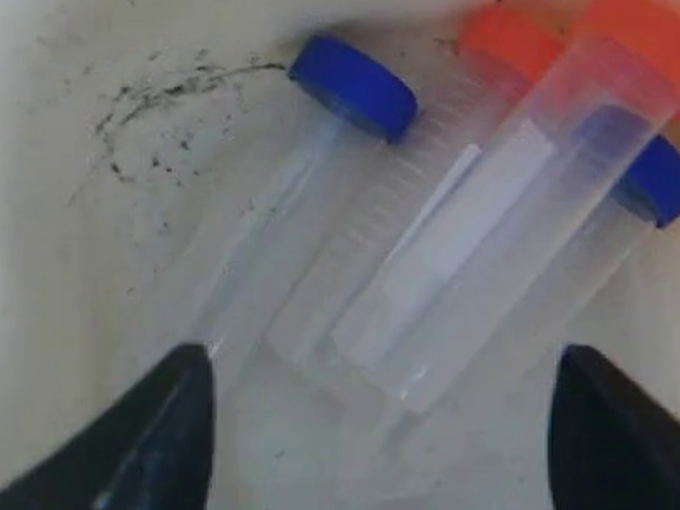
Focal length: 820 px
nearer the camera, point (583, 149) or point (573, 378) - Point (573, 378)
point (523, 61) z-depth - 20.1 cm
point (281, 351) / point (632, 340) distance - 9.6 cm
measured depth of point (281, 351) - 22.8 cm
point (345, 462) distance from viewpoint - 22.8 cm
point (632, 340) camera distance - 22.4 cm
